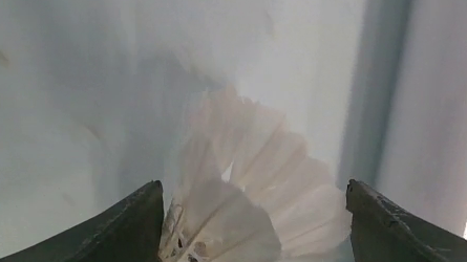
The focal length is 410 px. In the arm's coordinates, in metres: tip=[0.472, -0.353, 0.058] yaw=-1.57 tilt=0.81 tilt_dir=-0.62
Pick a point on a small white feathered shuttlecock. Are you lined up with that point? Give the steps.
Small white feathered shuttlecock: at (257, 165)
Going straight down, the gripper lands at: (250, 191)
Offset right in the picture: about 0.006 m
Offset up in the picture: about 0.007 m
Picture right, in the arm's axes = (cos(yaw), sin(yaw)) = (cos(-1.57), sin(-1.57)) = (0.001, -1.000)
Picture up, in the arm's axes = (-sin(yaw), cos(yaw)) = (1.000, 0.001)
Move = offset right * picture right + offset up * picture up = 0.006 * (0.001, -1.000) + 0.007 * (1.000, 0.001) = (0.007, -0.006) m
Target = tip + move = (0.472, -0.353) + (0.007, -0.006) = (0.479, -0.359) m
Distance to move = sqrt(0.007^2 + (-0.006)^2) = 0.009 m
Lined up (within 0.02 m)? 0.009 < 0.02, so yes
